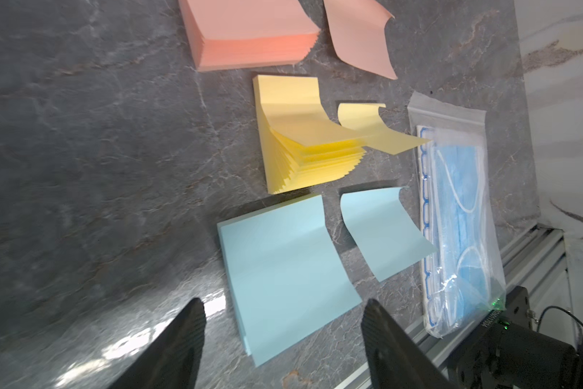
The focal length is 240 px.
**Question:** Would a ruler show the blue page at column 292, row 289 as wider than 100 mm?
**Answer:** No

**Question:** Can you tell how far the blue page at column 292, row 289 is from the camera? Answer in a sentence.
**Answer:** I'd say 154 mm.

